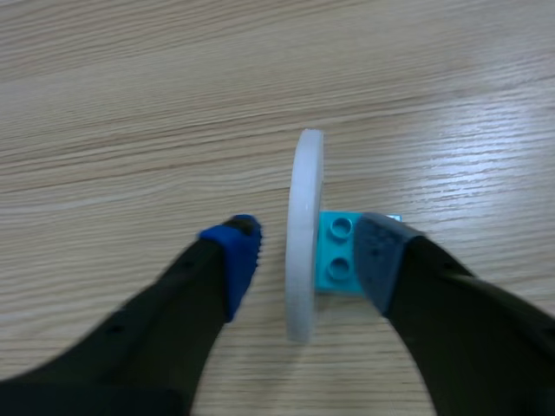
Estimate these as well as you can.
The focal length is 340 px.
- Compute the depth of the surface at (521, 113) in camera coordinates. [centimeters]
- 16.5 centimeters
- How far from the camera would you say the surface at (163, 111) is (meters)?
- 0.212 meters
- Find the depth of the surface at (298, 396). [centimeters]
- 14.5 centimeters
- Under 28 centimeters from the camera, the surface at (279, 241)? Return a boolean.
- true
